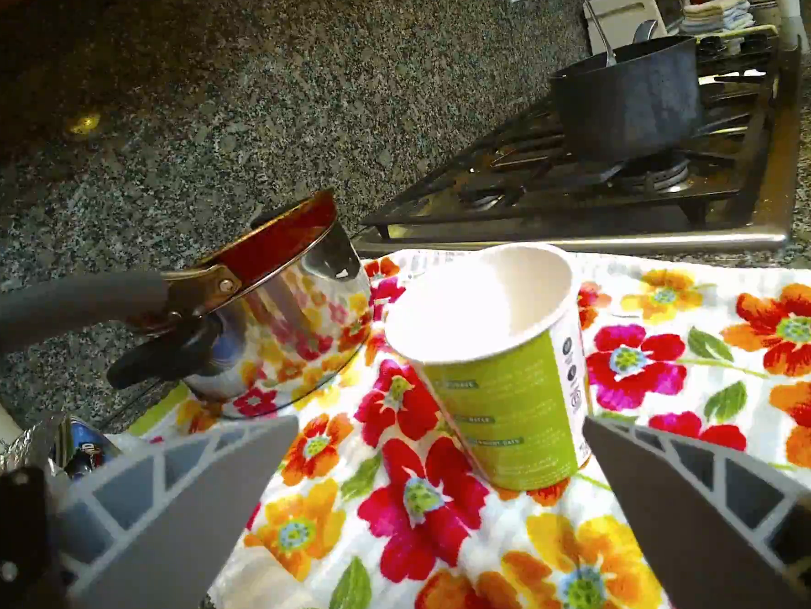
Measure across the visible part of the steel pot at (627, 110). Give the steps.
Physical size: about 13.3 cm
Edge pixels: (560, 118), (698, 85)
Size in pixels = sqrt((698 - 560)^2 + (118 - 85)^2) = 142 px
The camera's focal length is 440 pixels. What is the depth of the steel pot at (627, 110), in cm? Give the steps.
Depth = focal length * physical size / size in pixels = 440 * 13.3 / 142 = 41.2 cm
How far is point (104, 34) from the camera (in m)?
0.43
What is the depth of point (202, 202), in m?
0.53
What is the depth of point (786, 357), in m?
0.21
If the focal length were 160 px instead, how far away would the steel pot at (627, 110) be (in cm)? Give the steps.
Depth = focal length * physical size / size in pixels = 160 * 13.3 / 142 = 15.0 cm
